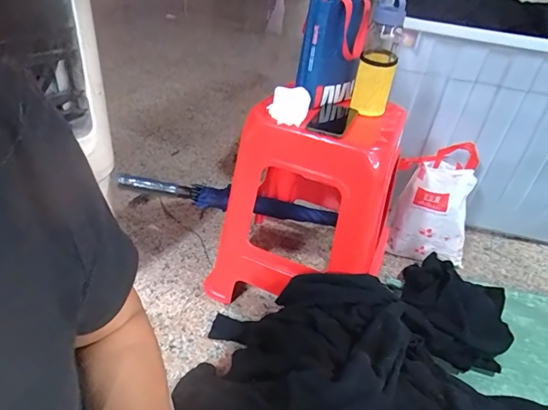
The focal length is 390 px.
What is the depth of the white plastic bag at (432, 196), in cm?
119.9
